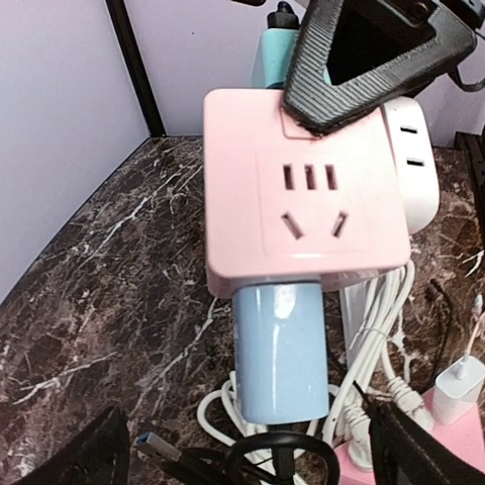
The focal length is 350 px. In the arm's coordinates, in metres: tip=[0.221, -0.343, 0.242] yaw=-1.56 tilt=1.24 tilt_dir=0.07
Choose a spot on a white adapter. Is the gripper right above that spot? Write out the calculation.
White adapter: pixel (460, 383)
Where the gripper would land: (254, 427)
Offset right in the image ≈ 0.134 m
Offset up in the image ≈ 0.052 m
Image right, in the arm's axes = (cos(yaw), sin(yaw)) = (cos(-1.56), sin(-1.56)) = (0.011, -1.000)
Image up, in the arm's axes = (-sin(yaw), cos(yaw)) = (1.000, 0.011)
Move = offset right × image right + offset up × image up = 0.134 × (0.011, -1.000) + 0.052 × (1.000, 0.011) = (0.053, -0.133) m
Target = tip + move = (0.221, -0.343) + (0.053, -0.133) = (0.274, -0.476) m
Distance to move = √(0.053² + (-0.133)²) = 0.143 m
Lined up (within 0.02 m)? 0.143 ≥ 0.02, so no
